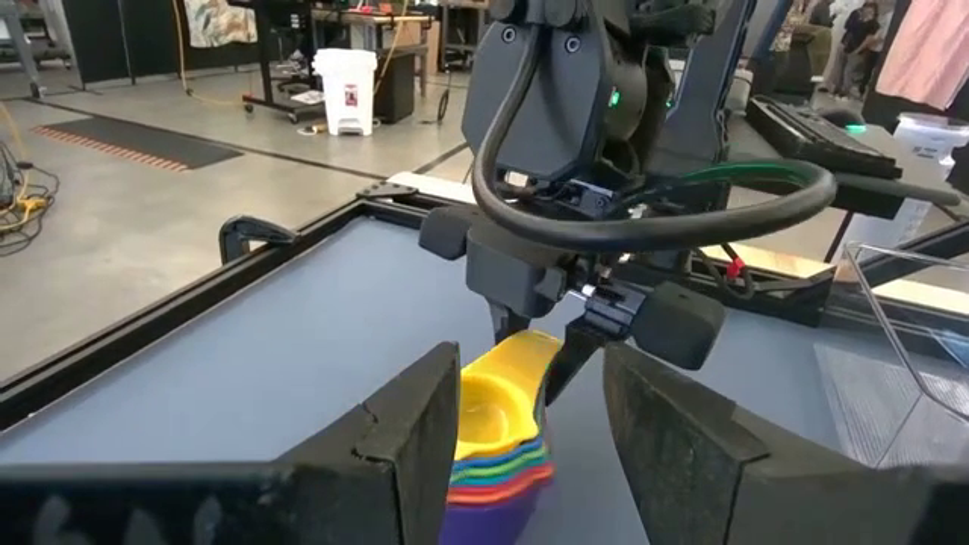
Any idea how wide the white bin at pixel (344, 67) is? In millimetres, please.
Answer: Approximately 356 millimetres.
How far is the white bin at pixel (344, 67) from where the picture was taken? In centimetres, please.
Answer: 360 centimetres.
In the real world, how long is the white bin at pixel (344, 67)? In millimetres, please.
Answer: Looks like 597 millimetres.
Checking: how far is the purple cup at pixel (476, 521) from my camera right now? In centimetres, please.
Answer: It's about 23 centimetres away.
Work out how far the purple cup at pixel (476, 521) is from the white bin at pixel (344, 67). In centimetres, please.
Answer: Roughly 391 centimetres in a straight line.
